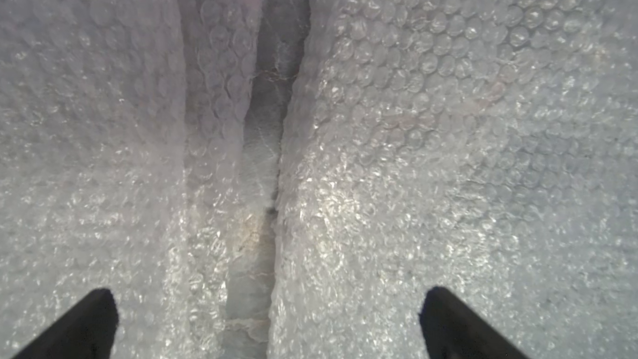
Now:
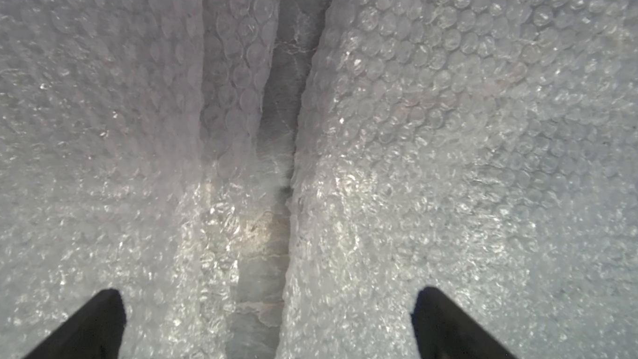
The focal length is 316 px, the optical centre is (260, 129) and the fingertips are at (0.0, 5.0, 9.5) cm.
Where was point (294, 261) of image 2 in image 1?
[279, 282]
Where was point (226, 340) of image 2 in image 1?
[218, 356]
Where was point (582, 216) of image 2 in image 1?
[565, 228]
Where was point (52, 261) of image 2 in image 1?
[47, 287]
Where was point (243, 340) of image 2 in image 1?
[234, 355]
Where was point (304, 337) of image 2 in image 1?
[290, 353]
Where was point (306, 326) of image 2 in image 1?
[292, 342]
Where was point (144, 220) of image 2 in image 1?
[133, 246]
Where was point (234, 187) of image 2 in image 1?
[218, 213]
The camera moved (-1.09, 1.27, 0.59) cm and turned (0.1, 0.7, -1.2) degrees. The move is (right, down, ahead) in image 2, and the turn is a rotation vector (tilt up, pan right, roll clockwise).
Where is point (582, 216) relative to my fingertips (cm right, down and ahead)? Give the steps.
In image 1: (565, 228)
Lens distortion: small
With the camera's turn undone = (565, 228) rotated by (-0.1, -0.7, 1.2) degrees = (556, 234)
Shift in x = 556 − 582 = -26 px
Pixels from centre = 556 − 260 = 296 px
Depth = (focal length × move right − pixels from centre × move ahead) / shift = (316 × (-1.09) − 296 × 0.59) / (-26) = (-344.44 − 174.64) / (-26) = -519.08 / (-26) = 20.0 cm
Right of the camera ≈ 20.5 cm
Down from the camera ≈ 5.2 cm
Offset = (right, down, depth) − fingertips = (20.5, 5.2, 20.0) − (0.0, 5.0, 9.5) = (20.5, 0.2, 10.5) cm
Is that point where the fingertips would close? no
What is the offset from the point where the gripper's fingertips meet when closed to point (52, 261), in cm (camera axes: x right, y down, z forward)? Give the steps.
In image 1: (47, 287)
Lens distortion: small
With the camera's turn undone = (47, 287) rotated by (-0.1, -0.7, 1.2) degrees = (38, 284)
Shift in y = 284 − 261 = 23 px
Pixels from centre = 284 − 129 = 155 px
Depth = (focal length × move down − pixels from centre × move ahead) / shift = (316 × 1.27 − 155 × 0.59) / 23 = (401.32 − 91.45) / 23 = 309.87 / 23 = 13.5 cm
Right of the camera ≈ -8.9 cm
Down from the camera ≈ 5.3 cm
Offset = (right, down, depth) − fingertips = (-8.9, 5.3, 13.5) − (0.0, 5.0, 9.5) = (-8.9, 0.3, 4.0) cm
Is that point where the fingertips would close? no
